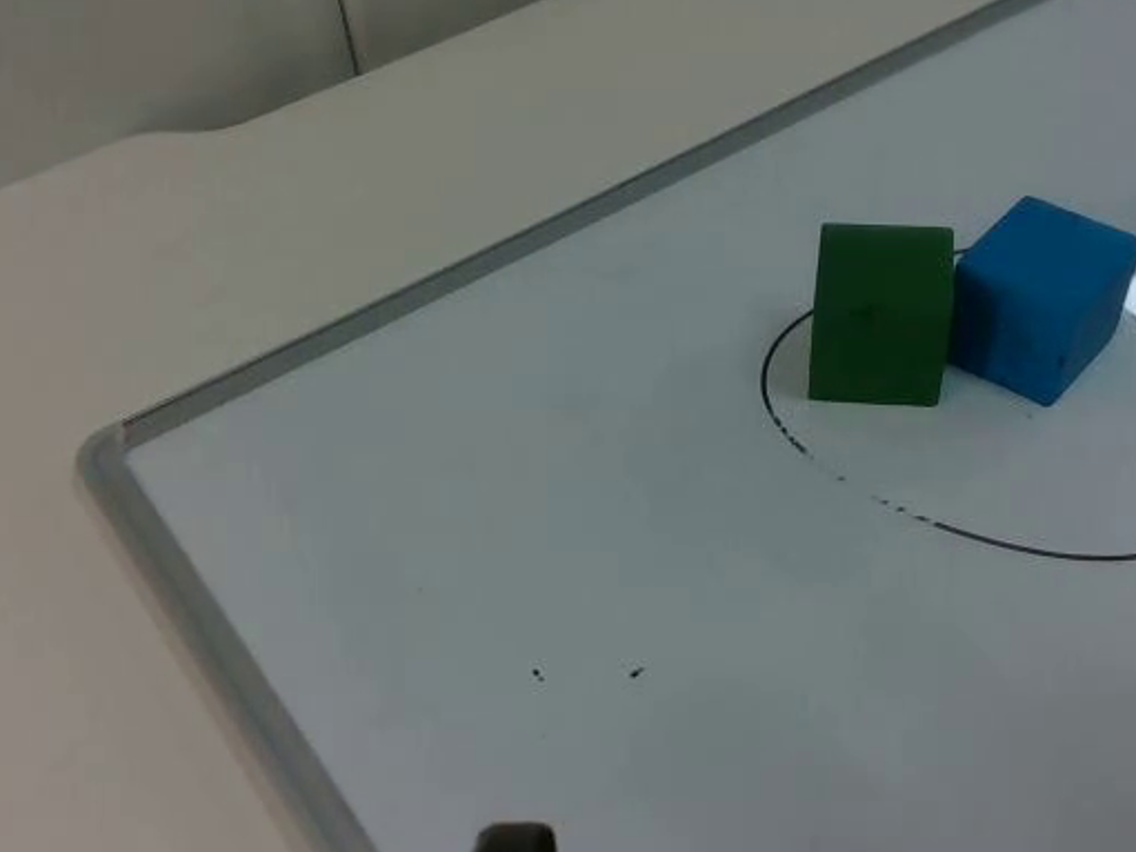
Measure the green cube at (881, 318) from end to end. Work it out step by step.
Actual span ≈ 6.5 cm
Endpoints: (877, 401), (886, 228)
Span in the image = √((886 - 877)² + (401 - 228)²) = 173 px
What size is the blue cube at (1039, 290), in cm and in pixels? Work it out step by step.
Actual span ≈ 6.8 cm
Endpoints: (1004, 385), (1069, 212)
Span in the image = √((1069 - 1004)² + (385 - 212)²) = 185 px
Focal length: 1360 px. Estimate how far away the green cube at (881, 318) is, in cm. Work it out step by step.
Depth = focal length × actual span / span in the image = 1360 × 6.5 / 173 = 51.1 cm
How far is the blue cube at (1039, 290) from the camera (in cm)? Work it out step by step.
Depth = focal length × actual span / span in the image = 1360 × 6.8 / 185 = 50.0 cm
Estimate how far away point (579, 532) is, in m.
0.504
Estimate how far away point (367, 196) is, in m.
0.653
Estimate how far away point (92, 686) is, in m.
0.475
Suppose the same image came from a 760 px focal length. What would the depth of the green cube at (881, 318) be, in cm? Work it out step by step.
Depth = focal length × actual span / span in the image = 760 × 6.5 / 173 = 28.6 cm
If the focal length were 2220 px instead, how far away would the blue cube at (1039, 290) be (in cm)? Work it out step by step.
Depth = focal length × actual span / span in the image = 2220 × 6.8 / 185 = 81.6 cm
